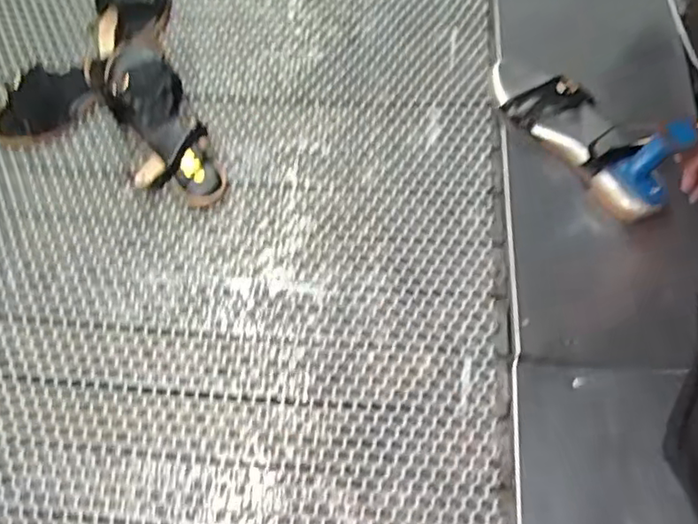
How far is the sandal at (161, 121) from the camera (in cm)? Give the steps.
Edge pixels: (135, 36), (199, 207)
True size ~ 22.3 cm
Size in the image = sqrt((199 - 135)**2 + (207 - 36)**2) = 183 px
Focal length ~ 570 px
Distance = focal length * true size / size in the image = 570 * 22.3 / 183 = 69.5 cm
